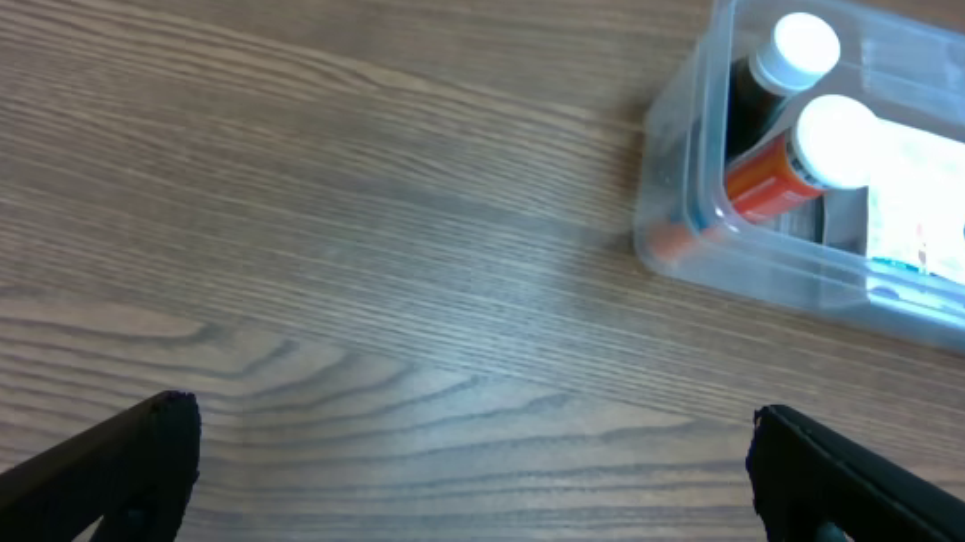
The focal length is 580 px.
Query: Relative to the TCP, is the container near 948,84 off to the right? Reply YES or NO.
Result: YES
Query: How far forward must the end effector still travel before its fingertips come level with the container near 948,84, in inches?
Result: 9.1 in
